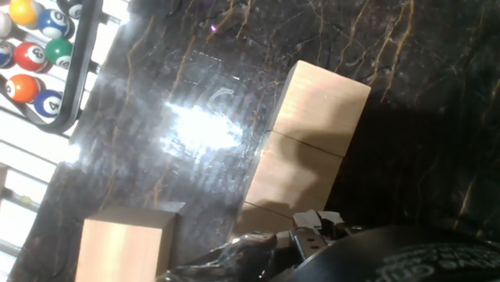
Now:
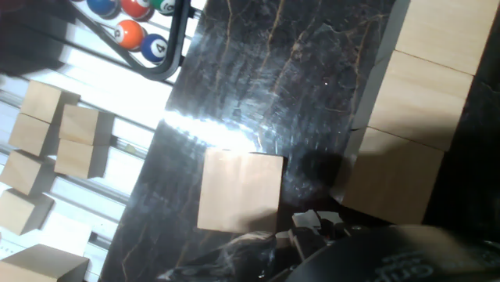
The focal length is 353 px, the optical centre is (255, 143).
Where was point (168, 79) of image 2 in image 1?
[65, 133]
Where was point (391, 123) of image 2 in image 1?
[267, 198]
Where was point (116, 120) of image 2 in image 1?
[10, 172]
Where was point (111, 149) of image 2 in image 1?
[3, 201]
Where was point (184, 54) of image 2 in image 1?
[82, 108]
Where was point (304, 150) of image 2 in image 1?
[199, 207]
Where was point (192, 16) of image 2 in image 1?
[93, 70]
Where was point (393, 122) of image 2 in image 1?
[268, 197]
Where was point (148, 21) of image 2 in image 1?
[47, 73]
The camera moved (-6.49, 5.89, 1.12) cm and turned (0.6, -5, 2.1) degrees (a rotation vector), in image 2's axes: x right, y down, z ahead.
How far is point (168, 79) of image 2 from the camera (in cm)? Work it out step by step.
Same point in image 1: (65, 133)
Lens distortion: small
Without the rotation = (65, 133) rotated by (-0.6, 5, -2.1) degrees = (103, 143)
Shift in x = 103 − 168 = -65 px
Pixels from centre = 103 − 255 = -152 px
Depth = (focal length × move right − pixels from centre × move ahead) / shift = (353 × (-6.49) − (-152) × 1.12) / (-65) = (-2290.97 − (-170.24)) / (-65) = -2120.73 / (-65) = 32.6 cm
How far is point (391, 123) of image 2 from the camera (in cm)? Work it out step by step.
Same point in image 1: (267, 198)
Lens distortion: small
Without the rotation = (267, 198) rotated by (-0.6, 5, -2.1) degrees = (300, 201)
Shift in x = 300 − 391 = -91 px
Pixels from centre = 300 − 255 = 45 px
Depth = (focal length × move right − pixels from centre × move ahead) / shift = (353 × (-6.49) − 45 × 1.12) / (-91) = (-2290.97 − 50.4) / (-91) = -2341.37 / (-91) = 25.7 cm
